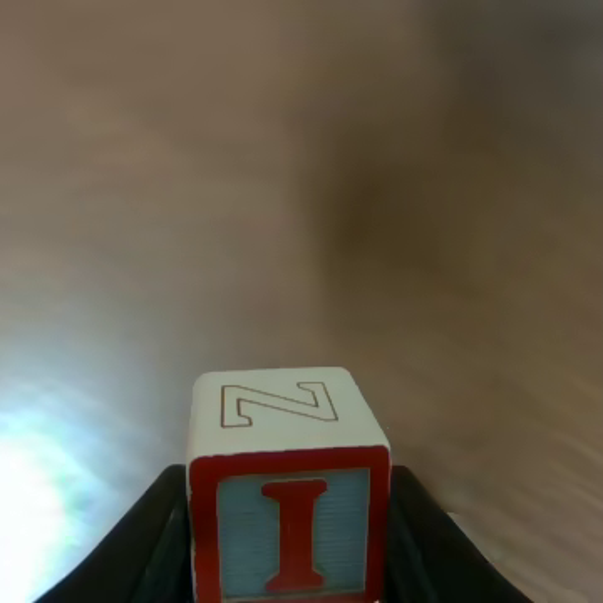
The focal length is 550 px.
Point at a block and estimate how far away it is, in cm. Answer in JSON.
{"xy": [288, 453], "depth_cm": 7.8}
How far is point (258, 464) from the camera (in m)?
0.077
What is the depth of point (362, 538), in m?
0.082
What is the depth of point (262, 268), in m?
0.206
